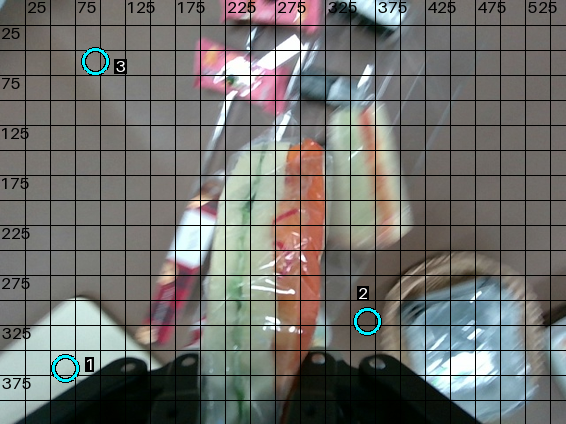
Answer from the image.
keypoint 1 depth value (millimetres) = 633
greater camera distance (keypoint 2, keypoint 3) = keypoint 2
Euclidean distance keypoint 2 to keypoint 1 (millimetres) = 568
